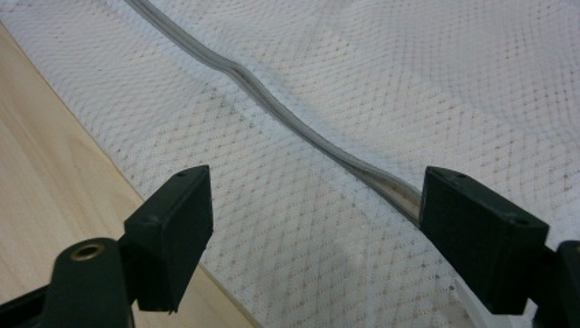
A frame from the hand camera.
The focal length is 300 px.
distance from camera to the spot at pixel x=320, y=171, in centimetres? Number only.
15.4

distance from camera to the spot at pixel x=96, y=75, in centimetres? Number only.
19.0

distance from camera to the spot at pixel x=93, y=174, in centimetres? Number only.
15.5

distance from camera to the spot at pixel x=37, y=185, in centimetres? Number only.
15.2

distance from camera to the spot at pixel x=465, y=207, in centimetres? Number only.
7.7

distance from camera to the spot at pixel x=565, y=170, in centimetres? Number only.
15.5

